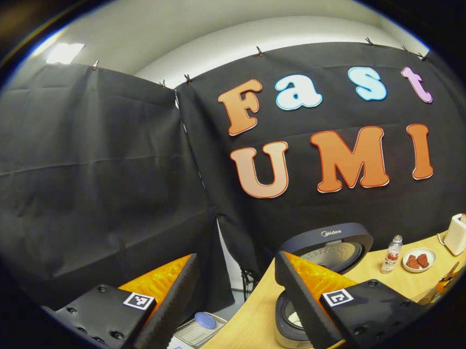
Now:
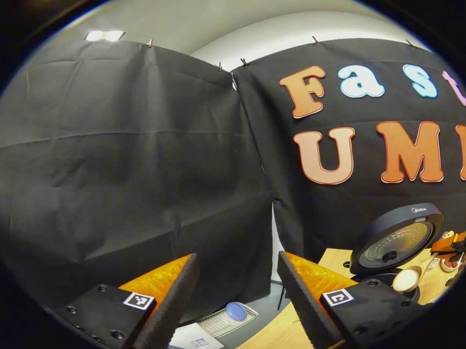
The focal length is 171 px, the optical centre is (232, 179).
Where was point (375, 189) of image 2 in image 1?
[314, 199]
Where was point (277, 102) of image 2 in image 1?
[216, 119]
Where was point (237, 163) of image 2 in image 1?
[175, 183]
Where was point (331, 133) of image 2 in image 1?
[265, 148]
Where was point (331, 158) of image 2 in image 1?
[267, 173]
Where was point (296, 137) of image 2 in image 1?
[232, 154]
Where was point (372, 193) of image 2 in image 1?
[311, 203]
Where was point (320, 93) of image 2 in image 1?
[255, 108]
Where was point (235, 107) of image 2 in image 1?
[175, 127]
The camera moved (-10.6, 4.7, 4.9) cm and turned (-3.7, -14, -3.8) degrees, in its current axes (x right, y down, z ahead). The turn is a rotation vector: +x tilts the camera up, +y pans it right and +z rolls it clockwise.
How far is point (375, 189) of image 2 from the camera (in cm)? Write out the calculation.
Match in image 1: (314, 199)
Lens distortion: too large to triangulate
Depth ≈ 60.7 cm
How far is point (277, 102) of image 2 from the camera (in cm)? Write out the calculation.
Match in image 1: (216, 119)
Lens distortion: too large to triangulate
Depth ≈ 89.9 cm
